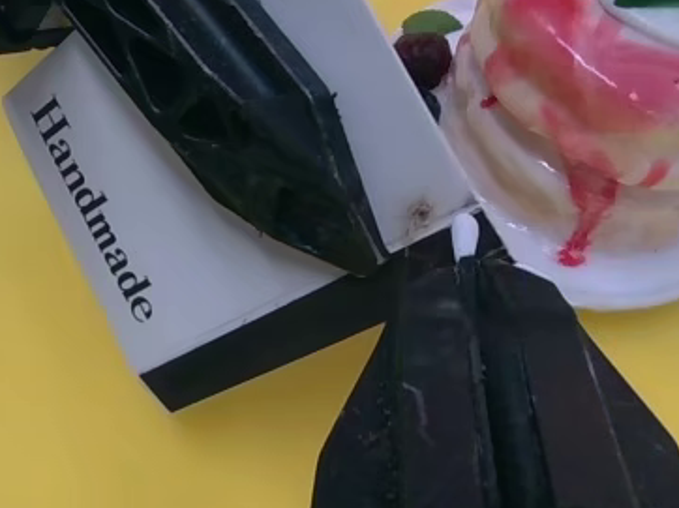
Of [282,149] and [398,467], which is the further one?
[282,149]

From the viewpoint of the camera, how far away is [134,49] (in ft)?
0.363

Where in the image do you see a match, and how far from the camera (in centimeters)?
(464, 235), 10.6 centimeters

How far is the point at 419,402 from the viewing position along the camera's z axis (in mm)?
67

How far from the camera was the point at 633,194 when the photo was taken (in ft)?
0.584

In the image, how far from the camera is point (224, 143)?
0.110 metres

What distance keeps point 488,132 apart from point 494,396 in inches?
5.23

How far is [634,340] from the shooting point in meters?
0.199

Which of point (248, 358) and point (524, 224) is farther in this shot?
point (524, 224)

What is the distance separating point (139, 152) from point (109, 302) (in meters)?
0.030

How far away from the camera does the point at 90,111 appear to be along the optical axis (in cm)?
13.5

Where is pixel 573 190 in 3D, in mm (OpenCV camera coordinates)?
(60, -16, 182)

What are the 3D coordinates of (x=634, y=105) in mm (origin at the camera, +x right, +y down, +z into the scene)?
(66, -33, 156)

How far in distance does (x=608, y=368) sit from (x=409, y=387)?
21mm

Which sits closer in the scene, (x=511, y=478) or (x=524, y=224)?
(x=511, y=478)

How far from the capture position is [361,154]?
110mm

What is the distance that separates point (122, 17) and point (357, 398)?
0.070 meters

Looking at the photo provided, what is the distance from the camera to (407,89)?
0.105 meters
